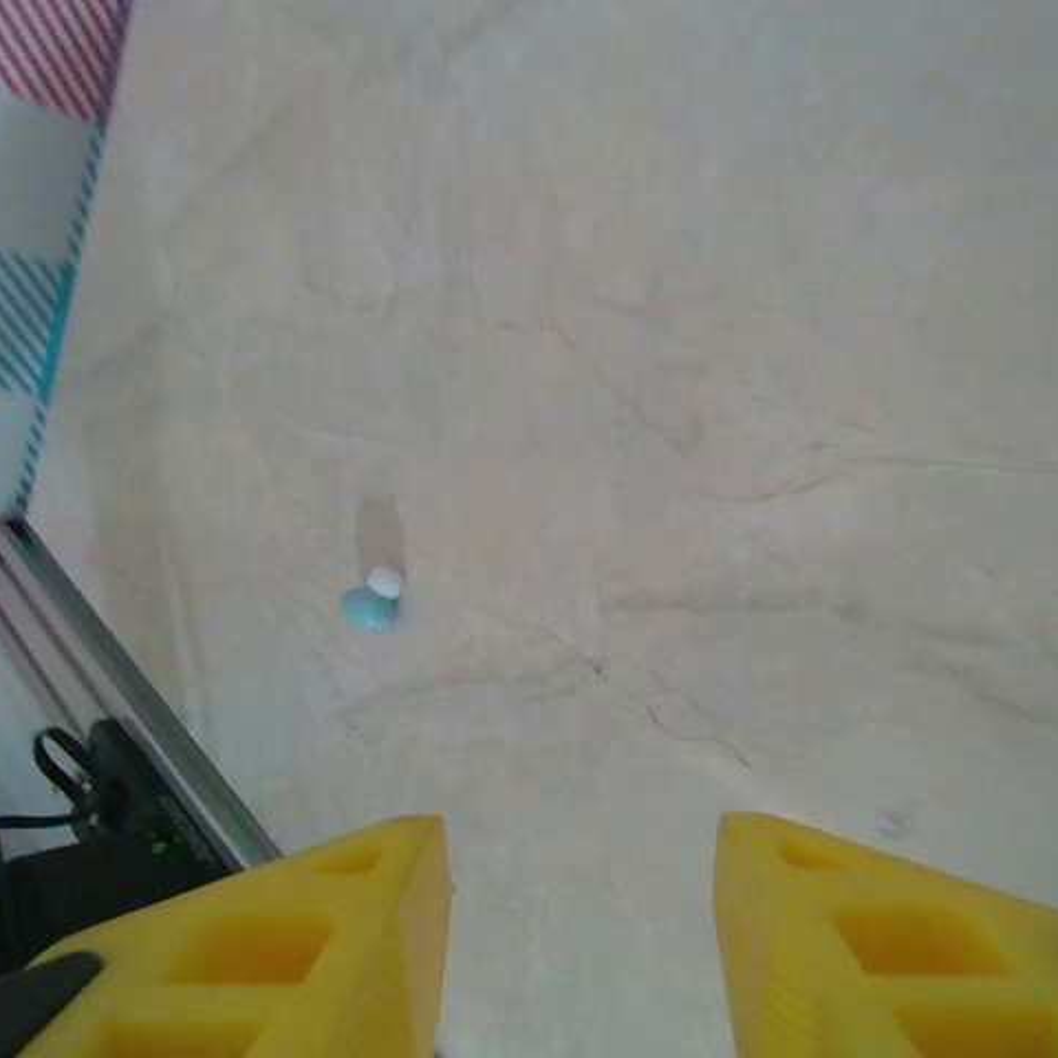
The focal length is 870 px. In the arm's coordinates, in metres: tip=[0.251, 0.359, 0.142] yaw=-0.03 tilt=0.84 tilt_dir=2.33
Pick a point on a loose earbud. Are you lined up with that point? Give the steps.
Loose earbud: pixel (369, 602)
Spot straight below the gripper: (929, 728)
Error right in the image ≈ -0.183 m
Error up in the image ≈ 0.031 m
Image right, in the arm's axes = (cos(yaw), sin(yaw)) = (cos(-0.03), sin(-0.03)) = (1.000, -0.030)
Image up, in the arm's axes = (-sin(yaw), cos(yaw)) = (0.030, 1.000)
Move = error right × image right + error up × image up = -0.183 × (1.000, -0.030) + 0.031 × (0.030, 1.000) = (-0.182, 0.036) m
New position = tip + move = (0.251, 0.359) + (-0.182, 0.036) = (0.069, 0.395) m
Distance to move = √((-0.182)² + 0.036²) = 0.186 m
Lined up (within 0.02 m)? 0.186 ≥ 0.02, so no
